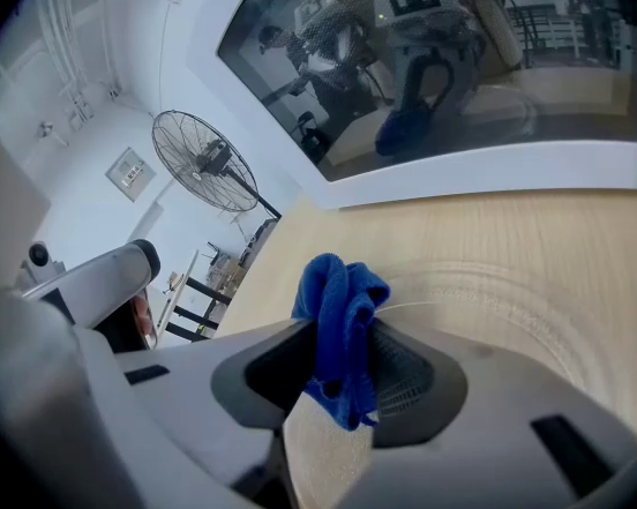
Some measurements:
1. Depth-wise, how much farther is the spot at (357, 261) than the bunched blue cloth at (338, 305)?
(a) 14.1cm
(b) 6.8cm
(b)
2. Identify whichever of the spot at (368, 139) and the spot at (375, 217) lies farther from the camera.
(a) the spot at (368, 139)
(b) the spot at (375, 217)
(b)
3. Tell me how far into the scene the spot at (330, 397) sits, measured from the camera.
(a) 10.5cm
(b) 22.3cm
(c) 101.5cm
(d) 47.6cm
(a)
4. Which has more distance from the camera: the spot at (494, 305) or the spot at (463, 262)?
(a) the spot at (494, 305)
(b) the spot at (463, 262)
(b)
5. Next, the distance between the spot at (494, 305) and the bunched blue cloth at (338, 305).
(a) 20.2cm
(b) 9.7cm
(b)
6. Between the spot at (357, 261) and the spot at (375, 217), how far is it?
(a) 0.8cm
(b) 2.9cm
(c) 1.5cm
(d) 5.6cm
(d)
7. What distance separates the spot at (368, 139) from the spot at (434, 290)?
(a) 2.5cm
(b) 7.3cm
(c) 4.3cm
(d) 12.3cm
(d)
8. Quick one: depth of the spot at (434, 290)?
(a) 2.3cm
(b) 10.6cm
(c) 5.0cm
(b)
